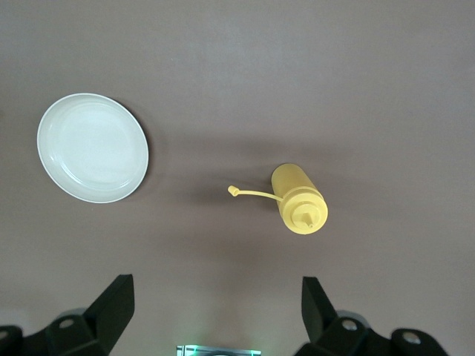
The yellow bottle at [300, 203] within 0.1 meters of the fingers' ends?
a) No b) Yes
a
